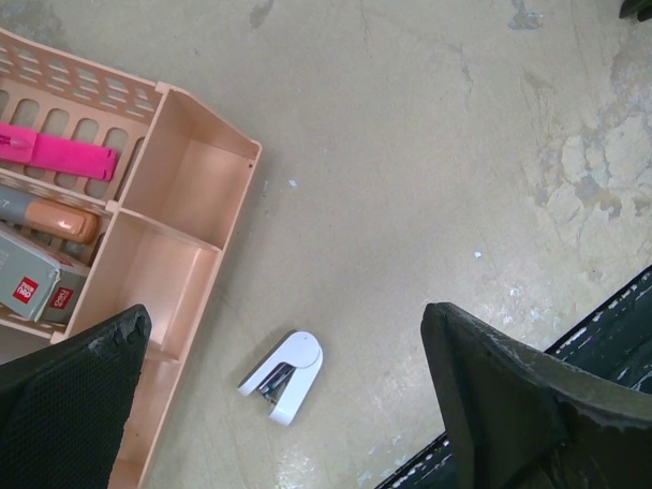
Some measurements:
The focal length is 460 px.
Input: Is the width of the small white stapler at (282, 376) above 7.7 centimetres?
Options: Yes | No
Output: No
Input: Depth-wise, which is further back, the small white stapler at (282, 376) or the grey box?
Options: the grey box | the small white stapler
Output: the small white stapler
Input: What's the end-to-end length of the small white stapler at (282, 376)?
Options: 1.7 centimetres | 3.7 centimetres | 2.5 centimetres | 5.5 centimetres
Output: 5.5 centimetres
